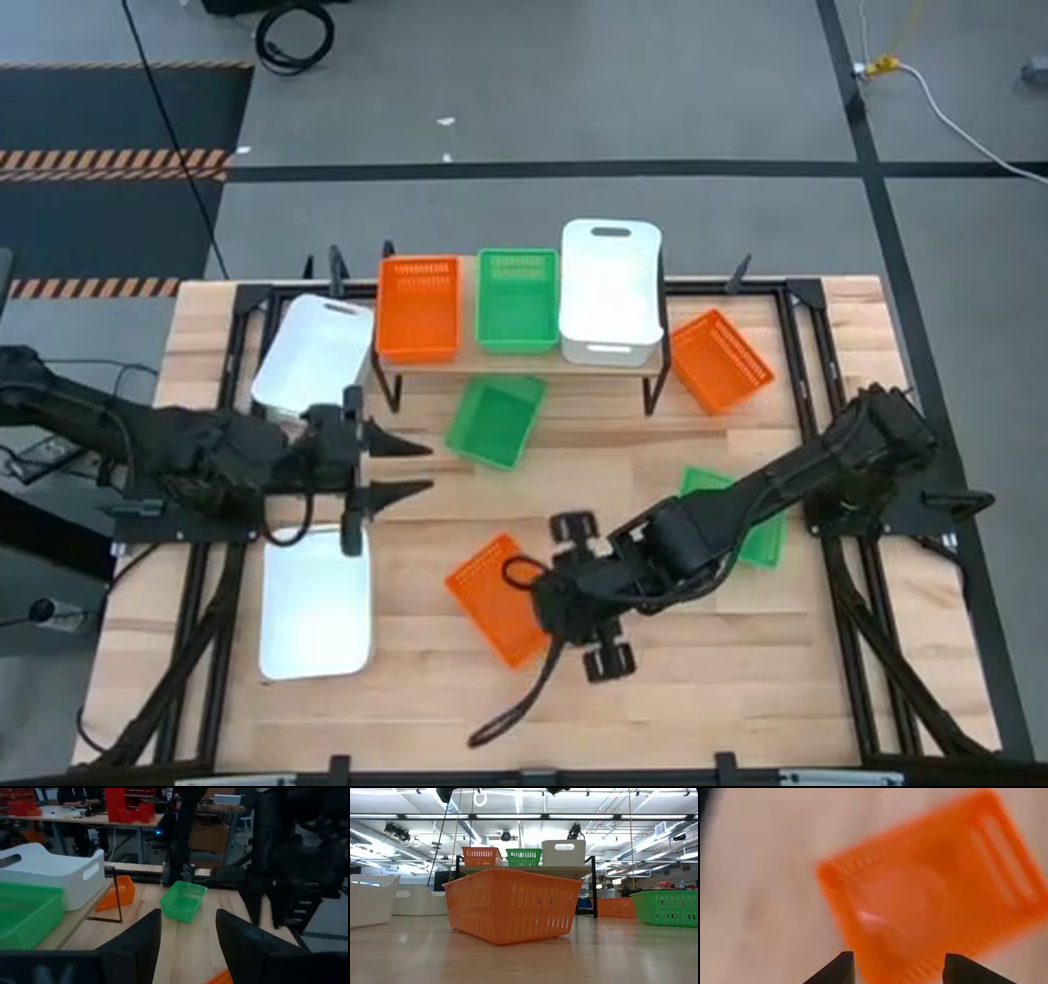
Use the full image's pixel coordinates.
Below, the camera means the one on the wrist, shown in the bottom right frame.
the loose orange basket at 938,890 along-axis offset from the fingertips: 17.1 centimetres
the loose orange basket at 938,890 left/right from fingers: right by 4.6 centimetres
